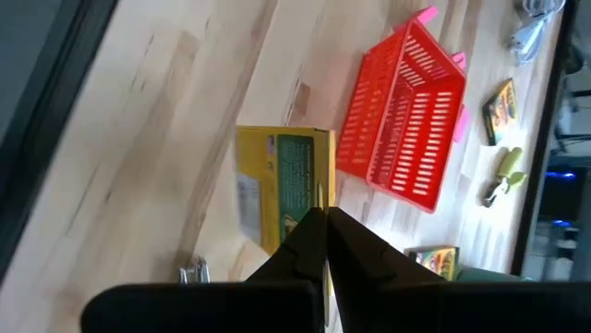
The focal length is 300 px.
Query: How far away does the crayon box at pixel 282,185 sit from the point where this was shot?
A: 43mm
B: 77mm
C: 139mm
Result: C
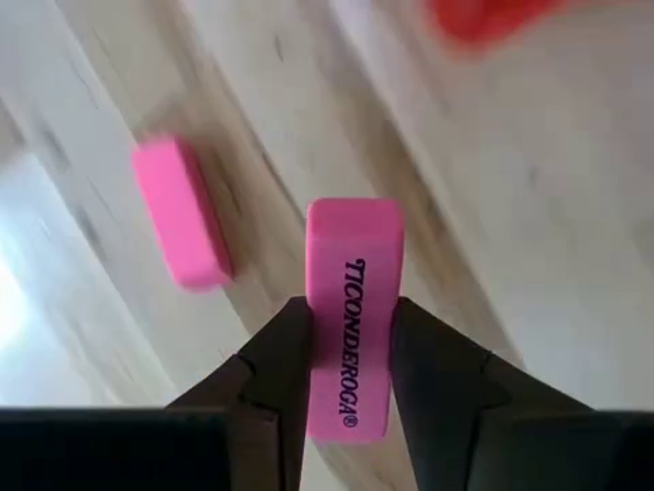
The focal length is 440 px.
Query: How far away does point 250,36 sit from the point where this was shot?
A: 16mm
B: 153mm
C: 34mm
D: 72mm
Result: B
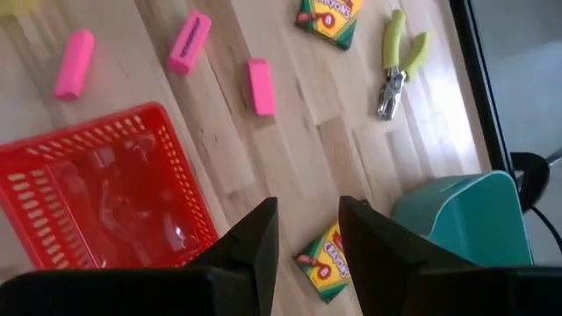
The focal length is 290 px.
Query: How far away does the crayon box at pixel 327,259 sit from the point where this was shot?
A: 333mm
B: 113mm
C: 194mm
Result: A
